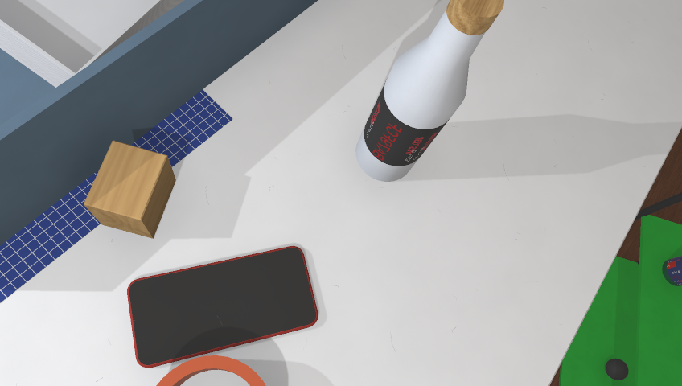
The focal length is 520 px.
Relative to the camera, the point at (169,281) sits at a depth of 44 cm.
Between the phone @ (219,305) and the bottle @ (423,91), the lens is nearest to the bottle.
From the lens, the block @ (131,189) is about 41 cm away.
